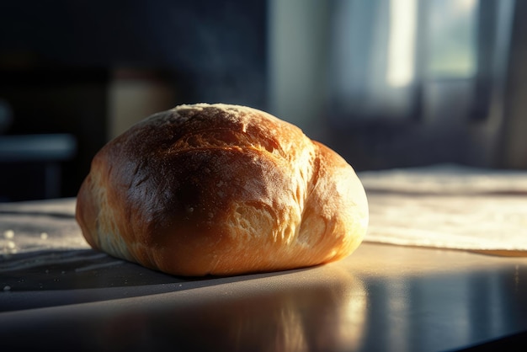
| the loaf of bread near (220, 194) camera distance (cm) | 63.4 |
